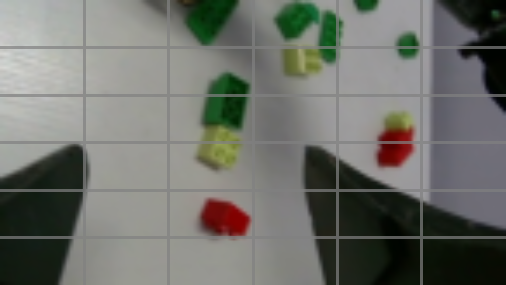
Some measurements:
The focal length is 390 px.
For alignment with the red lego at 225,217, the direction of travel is right.
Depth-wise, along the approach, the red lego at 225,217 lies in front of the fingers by 6.4 centimeters.
